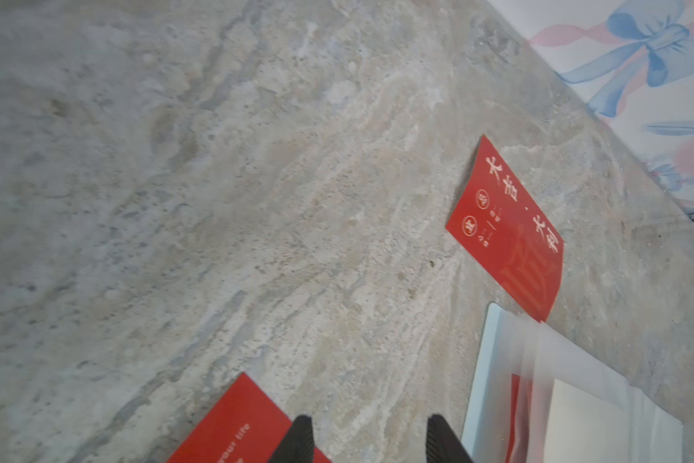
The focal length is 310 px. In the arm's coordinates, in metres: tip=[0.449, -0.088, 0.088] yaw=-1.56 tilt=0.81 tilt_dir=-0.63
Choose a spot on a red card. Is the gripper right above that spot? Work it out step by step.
Red card: at (499, 224)
Going straight down, the gripper lands at: (293, 377)
Gap right in the picture ≈ 0.163 m
Gap up in the picture ≈ 0.092 m
Picture right, in the arm's axes = (cos(yaw), sin(yaw)) = (cos(-1.56), sin(-1.56)) = (0.011, -1.000)
Picture up, in the arm's axes = (-sin(yaw), cos(yaw)) = (1.000, 0.011)
Move = gap right × picture right + gap up × picture up = 0.163 × (0.011, -1.000) + 0.092 × (1.000, 0.011) = (0.094, -0.162) m
Target = tip + move = (0.449, -0.088) + (0.094, -0.162) = (0.543, -0.250) m
Length of the move = √(0.094² + (-0.162)²) = 0.187 m
Lined up (within 0.02 m)? 0.187 ≥ 0.02, so no
